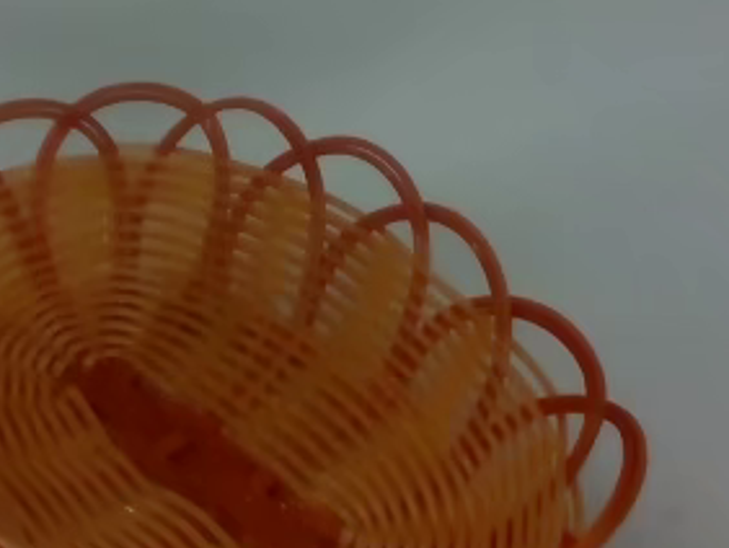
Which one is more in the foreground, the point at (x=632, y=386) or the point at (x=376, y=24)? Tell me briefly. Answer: The point at (x=632, y=386), by the look of it.
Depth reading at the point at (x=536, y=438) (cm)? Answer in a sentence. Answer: Its depth is about 30.0 centimeters.
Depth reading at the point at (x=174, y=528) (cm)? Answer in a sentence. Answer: I'd say 30.7 centimeters.
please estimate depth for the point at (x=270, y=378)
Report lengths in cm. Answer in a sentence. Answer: That's 33.7 centimeters.
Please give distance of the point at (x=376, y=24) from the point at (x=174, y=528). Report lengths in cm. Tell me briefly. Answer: Around 21.6 centimeters.
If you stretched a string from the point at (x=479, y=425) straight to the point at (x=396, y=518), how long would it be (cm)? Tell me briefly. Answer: roughly 2.4 centimeters
